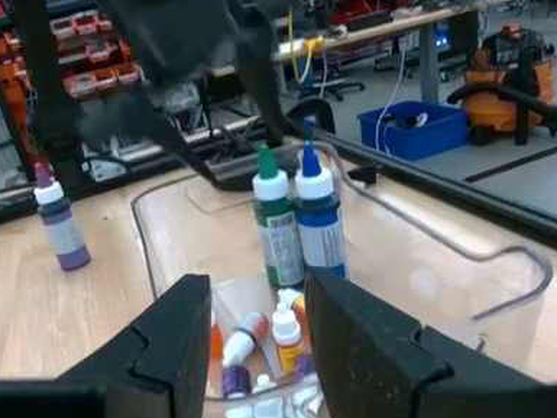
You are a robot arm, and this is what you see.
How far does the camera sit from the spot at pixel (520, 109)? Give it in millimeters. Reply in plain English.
About 2630 mm.

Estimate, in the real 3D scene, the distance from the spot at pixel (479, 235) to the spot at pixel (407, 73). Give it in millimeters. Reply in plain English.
That's roughly 3558 mm.

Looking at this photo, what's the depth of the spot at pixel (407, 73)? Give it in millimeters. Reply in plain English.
I'd estimate 3726 mm.

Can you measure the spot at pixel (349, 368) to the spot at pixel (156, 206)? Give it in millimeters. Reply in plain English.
My estimate is 553 mm.

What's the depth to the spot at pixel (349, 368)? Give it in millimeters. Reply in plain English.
Somewhere near 83 mm.

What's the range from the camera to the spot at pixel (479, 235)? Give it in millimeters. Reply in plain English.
Its depth is about 424 mm.

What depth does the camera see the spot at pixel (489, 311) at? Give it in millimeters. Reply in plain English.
322 mm from the camera.

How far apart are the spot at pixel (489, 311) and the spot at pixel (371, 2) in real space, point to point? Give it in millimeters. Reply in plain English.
Roughly 3604 mm.

